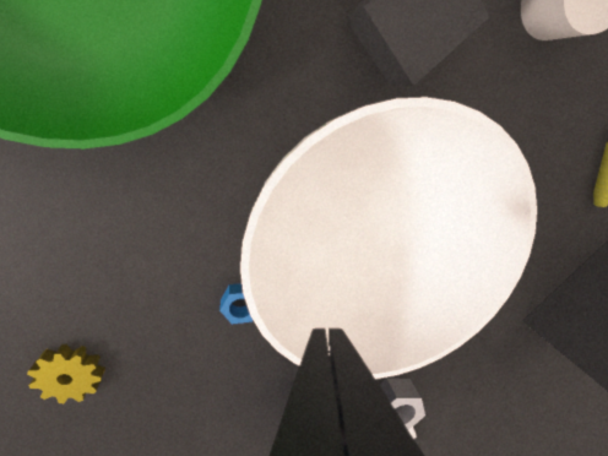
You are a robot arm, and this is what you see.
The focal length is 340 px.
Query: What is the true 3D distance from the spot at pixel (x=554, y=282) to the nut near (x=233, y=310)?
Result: 0.219m
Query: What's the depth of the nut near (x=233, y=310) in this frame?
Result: 0.192m
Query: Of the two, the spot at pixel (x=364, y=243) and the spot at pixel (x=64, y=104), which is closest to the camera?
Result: the spot at pixel (x=64, y=104)
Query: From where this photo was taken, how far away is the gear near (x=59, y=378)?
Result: 0.187m
